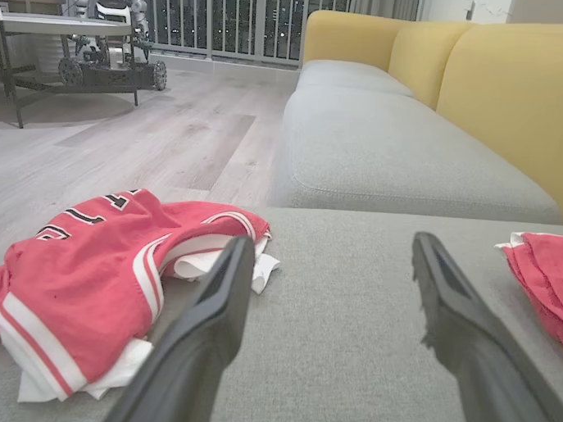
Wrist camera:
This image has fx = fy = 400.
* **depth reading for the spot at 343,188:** 713 millimeters.
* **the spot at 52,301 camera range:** 273 millimeters.
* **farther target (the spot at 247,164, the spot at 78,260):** The spot at 247,164.
